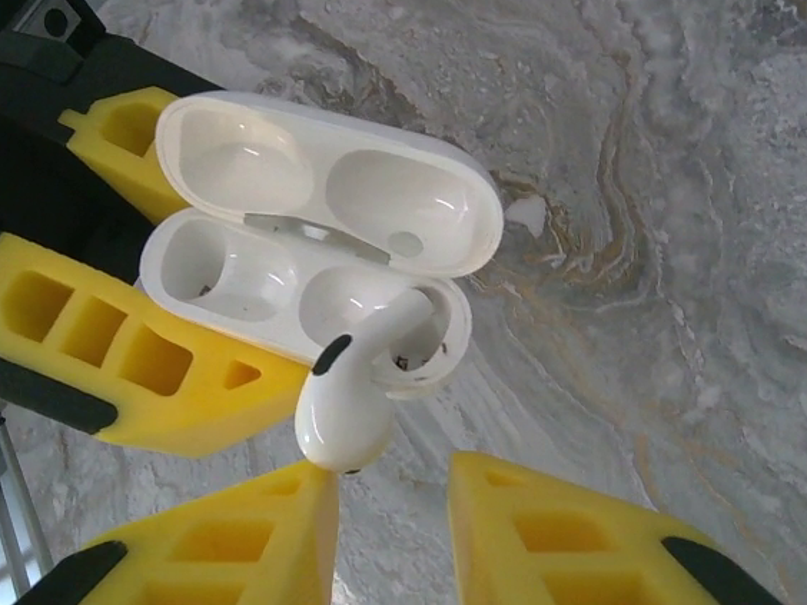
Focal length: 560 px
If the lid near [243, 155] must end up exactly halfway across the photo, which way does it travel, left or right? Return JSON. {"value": "right"}
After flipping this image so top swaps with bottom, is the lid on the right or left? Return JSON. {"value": "left"}
